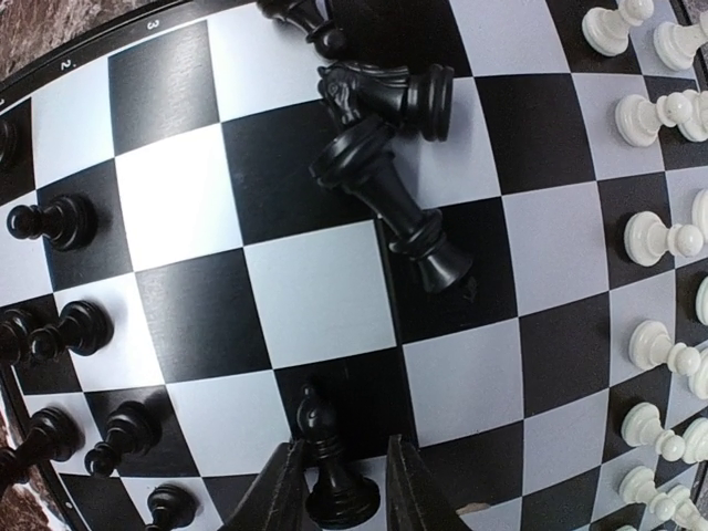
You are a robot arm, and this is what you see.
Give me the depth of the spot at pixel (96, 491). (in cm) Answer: 9.8 centimetres from the camera.
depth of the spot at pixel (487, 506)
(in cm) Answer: Depth: 9.9 centimetres.
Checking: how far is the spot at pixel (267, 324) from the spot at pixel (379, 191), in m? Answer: About 0.042 metres, straight-line.
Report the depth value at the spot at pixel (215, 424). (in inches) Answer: Close to 3.7 inches.
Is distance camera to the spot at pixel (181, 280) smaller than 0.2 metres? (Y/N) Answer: Y
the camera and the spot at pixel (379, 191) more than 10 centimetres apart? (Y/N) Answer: N
